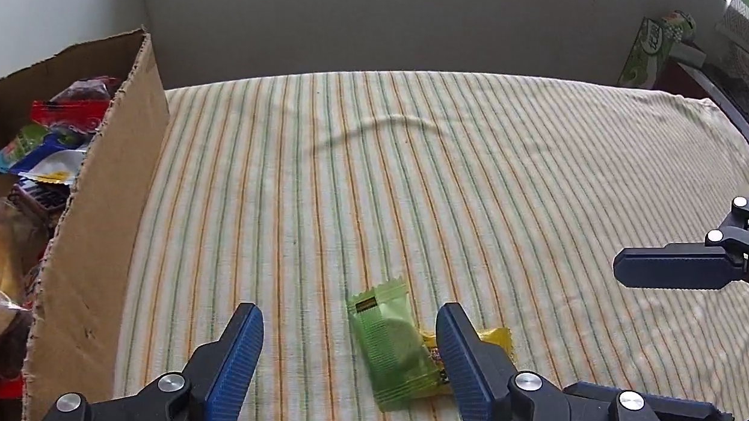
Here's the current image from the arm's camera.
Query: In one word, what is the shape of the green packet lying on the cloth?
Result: Rectangular
Query: Before I do anything, I need to know how wide the green snack packet at (390, 347) is. Report lengths in cm. Digits only.
Result: 2.1
Query: What is the distance between the thing at (649, 50) and the striped tablecloth at (417, 176), measured point to point, in cm? Digits only.
Result: 89.6
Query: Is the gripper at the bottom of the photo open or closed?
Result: It is open.
Query: How far back from the lens is the cardboard box at (104, 200), in cm? Digits only.
Result: 12.1
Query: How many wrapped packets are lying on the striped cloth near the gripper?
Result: There are two wrapped packets lying on the striped cloth.
